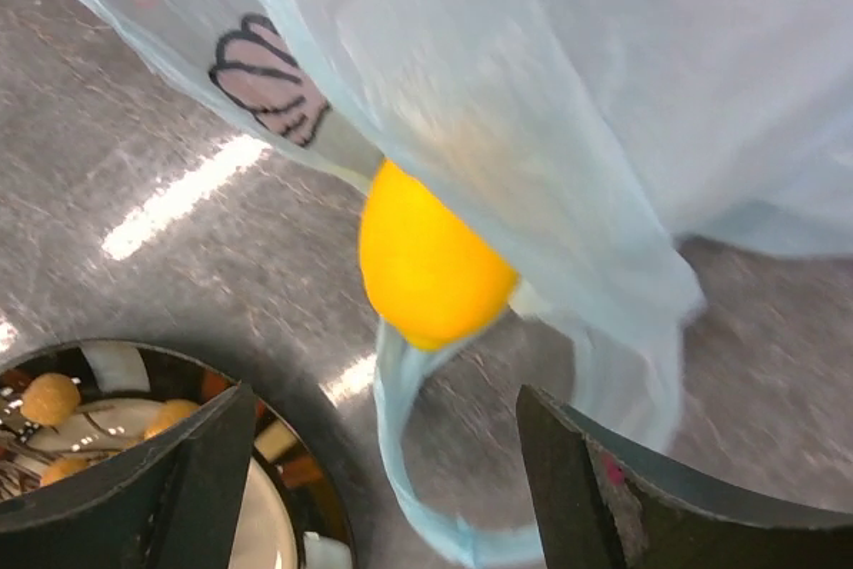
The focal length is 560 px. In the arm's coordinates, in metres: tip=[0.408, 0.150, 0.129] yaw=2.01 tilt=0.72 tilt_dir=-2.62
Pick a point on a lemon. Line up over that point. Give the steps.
Lemon: at (435, 282)
Spot straight below the gripper: (404, 340)
Error right in the image ≈ 0.014 m
Error up in the image ≈ 0.029 m
Image right, in the arm's axes = (cos(yaw), sin(yaw)) = (cos(2.01), sin(2.01)) = (-0.425, 0.905)
Image up, in the arm's axes = (-sin(yaw), cos(yaw)) = (-0.905, -0.425)
Move = error right · image right + error up · image up = 0.014 · (-0.425, 0.905) + 0.029 · (-0.905, -0.425) = (-0.032, 0.000) m
New position = tip + move = (0.408, 0.150) + (-0.032, 0.000) = (0.376, 0.150) m
Length of the move = √((-0.032)² + 0.000²) = 0.032 m
Lined up already (within 0.02 m)? 0.032 ≥ 0.02, so no
